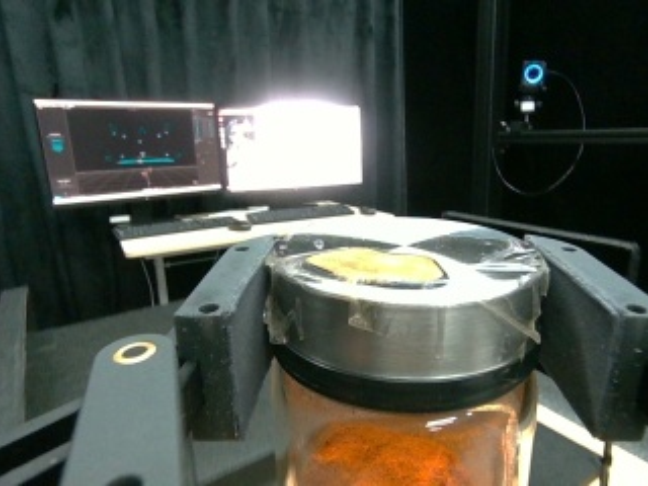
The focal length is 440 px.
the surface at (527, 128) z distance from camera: 138.0 cm
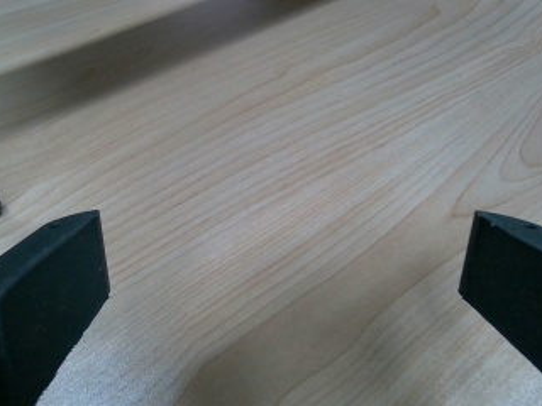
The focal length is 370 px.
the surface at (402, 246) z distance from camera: 9.2 cm
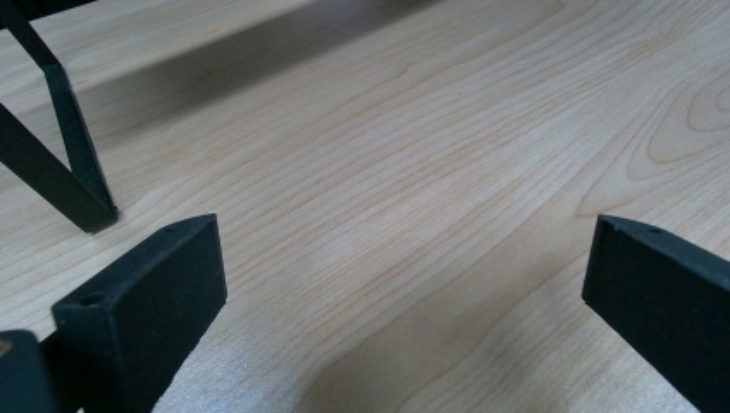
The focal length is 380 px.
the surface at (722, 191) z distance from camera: 9.5 cm
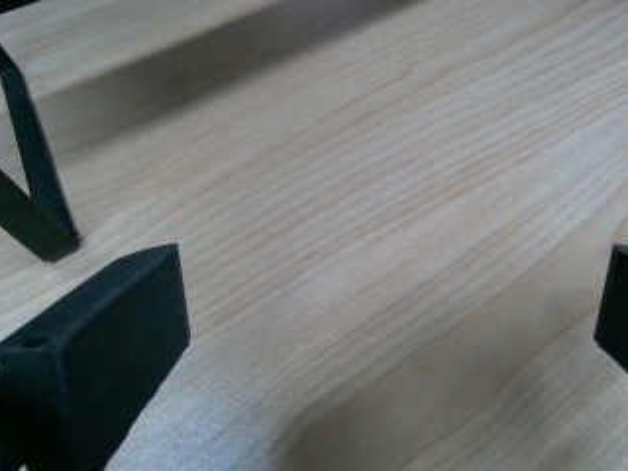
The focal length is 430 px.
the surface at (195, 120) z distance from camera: 13.7 cm
